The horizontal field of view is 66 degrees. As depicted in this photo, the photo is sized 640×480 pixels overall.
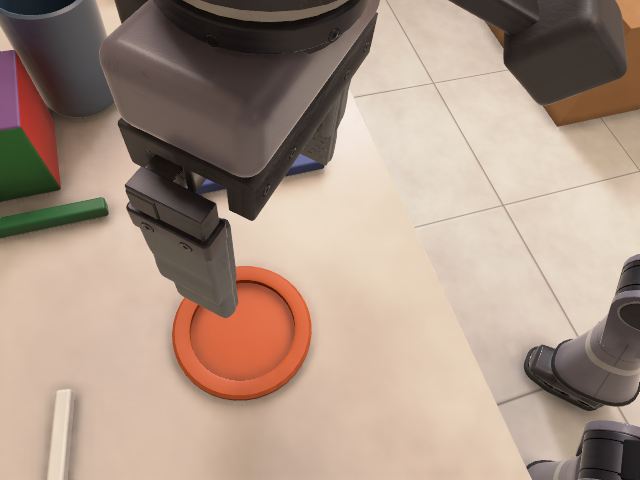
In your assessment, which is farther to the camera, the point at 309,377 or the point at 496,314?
the point at 496,314

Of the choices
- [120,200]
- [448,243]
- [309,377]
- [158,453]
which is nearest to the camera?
[158,453]

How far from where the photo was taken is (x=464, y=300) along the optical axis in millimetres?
1289

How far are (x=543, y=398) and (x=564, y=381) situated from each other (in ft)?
0.349

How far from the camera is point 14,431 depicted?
28.6 centimetres

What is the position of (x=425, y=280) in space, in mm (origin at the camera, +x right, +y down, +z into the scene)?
(76, 29, 356)

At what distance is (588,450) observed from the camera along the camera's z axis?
0.708 m

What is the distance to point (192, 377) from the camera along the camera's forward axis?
30.4 cm

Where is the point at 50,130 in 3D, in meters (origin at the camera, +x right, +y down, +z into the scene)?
(-0.203, -0.082, 0.373)

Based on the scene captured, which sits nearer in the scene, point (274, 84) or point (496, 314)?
point (274, 84)

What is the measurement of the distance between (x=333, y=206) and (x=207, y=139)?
248 millimetres

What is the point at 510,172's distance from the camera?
150.8cm

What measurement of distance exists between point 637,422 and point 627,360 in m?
0.368

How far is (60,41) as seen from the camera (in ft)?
1.085

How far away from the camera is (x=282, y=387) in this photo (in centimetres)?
31.1

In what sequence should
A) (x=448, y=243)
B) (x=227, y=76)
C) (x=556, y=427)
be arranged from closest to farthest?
(x=227, y=76) < (x=556, y=427) < (x=448, y=243)

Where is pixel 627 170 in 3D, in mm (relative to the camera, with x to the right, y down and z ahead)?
(966, -218, 1555)

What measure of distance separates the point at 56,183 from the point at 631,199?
161.4cm

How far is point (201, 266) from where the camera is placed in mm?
176

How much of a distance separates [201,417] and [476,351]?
3.441 feet

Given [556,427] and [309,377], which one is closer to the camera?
[309,377]

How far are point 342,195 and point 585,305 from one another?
117.6 centimetres

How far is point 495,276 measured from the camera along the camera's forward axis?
133.2 centimetres
